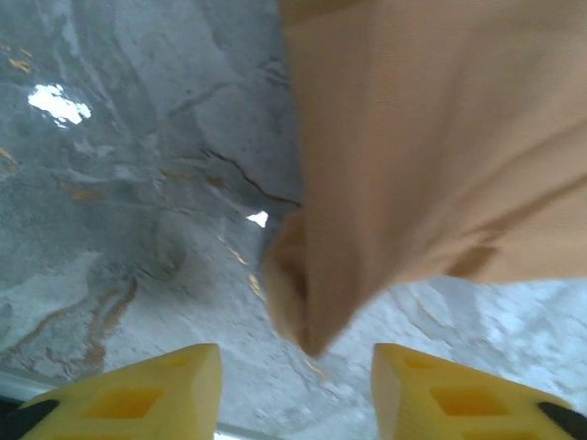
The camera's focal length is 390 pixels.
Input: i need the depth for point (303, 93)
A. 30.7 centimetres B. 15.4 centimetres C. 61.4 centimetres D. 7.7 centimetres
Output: D.
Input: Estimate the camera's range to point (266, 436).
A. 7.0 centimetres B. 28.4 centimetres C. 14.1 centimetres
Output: C.
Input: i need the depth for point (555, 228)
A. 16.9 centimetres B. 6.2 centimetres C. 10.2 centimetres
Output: C.
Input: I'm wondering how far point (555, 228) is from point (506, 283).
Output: 2.1 centimetres
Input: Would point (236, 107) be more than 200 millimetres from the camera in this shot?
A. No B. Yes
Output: A.
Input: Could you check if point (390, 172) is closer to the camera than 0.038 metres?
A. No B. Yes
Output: A.
